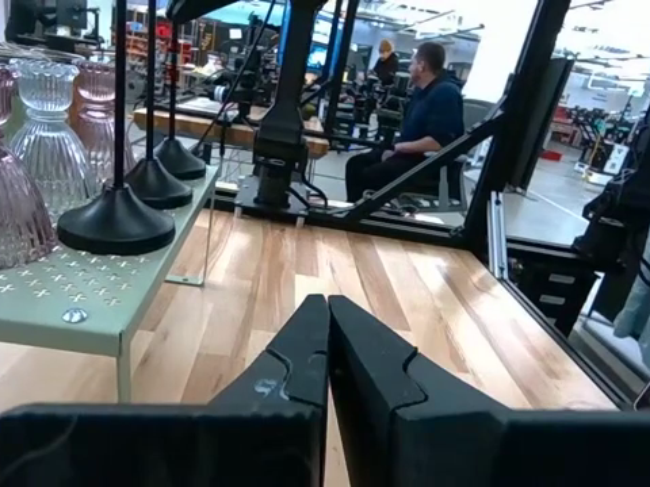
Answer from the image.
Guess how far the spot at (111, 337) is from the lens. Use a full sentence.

The estimated depth of the spot at (111, 337) from the camera is 176 millimetres.

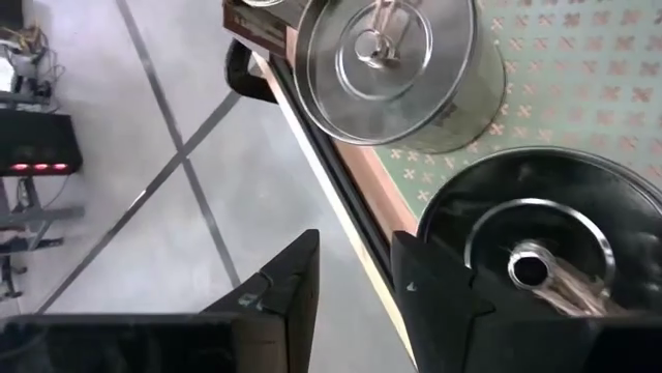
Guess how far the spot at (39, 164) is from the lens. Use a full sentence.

The estimated depth of the spot at (39, 164) from the camera is 1721 millimetres.

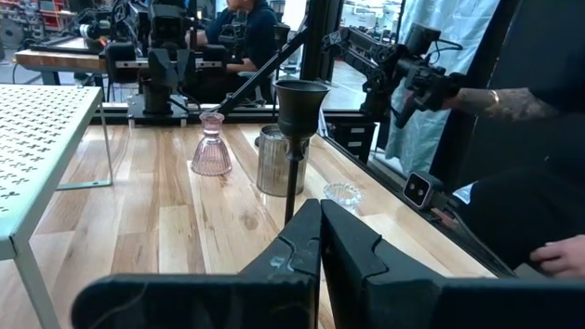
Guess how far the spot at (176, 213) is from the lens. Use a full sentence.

The estimated depth of the spot at (176, 213) from the camera is 398 millimetres.

